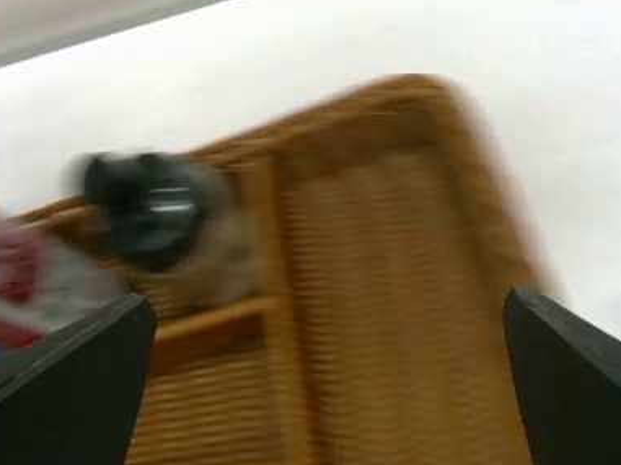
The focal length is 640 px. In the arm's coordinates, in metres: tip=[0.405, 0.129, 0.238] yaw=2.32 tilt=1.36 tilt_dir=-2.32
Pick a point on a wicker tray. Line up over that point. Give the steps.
Wicker tray: at (330, 452)
Going straight down, the gripper lands at: (465, 437)
Error right in the picture: about -0.071 m
Error up in the picture: about -0.005 m
Picture right, in the arm's axes = (cos(yaw), sin(yaw)) = (cos(2.32), sin(2.32)) = (-0.681, 0.732)
Picture up, in the arm's axes = (-sin(yaw), cos(yaw)) = (-0.732, -0.681)
Move = error right * picture right + error up * picture up = -0.071 * (-0.681, 0.732) + (-0.005) * (-0.732, -0.681) = (0.052, -0.049) m
New position = tip + move = (0.405, 0.129) + (0.052, -0.049) = (0.457, 0.080) m
Distance to move = sqrt(0.052^2 + (-0.049)^2) = 0.071 m
Lined up already (within 0.02 m)? 0.071 >= 0.02, so no
